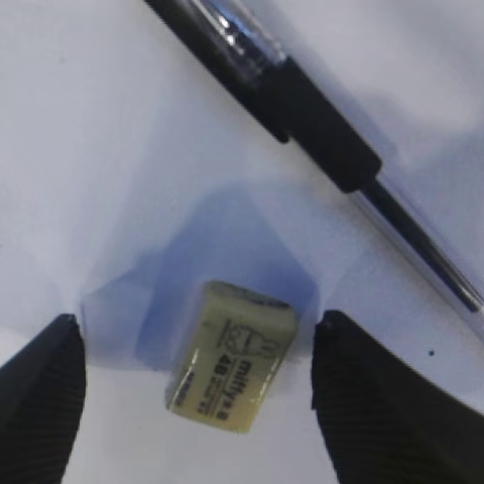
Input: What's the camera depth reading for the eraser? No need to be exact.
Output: ~11 centimetres.
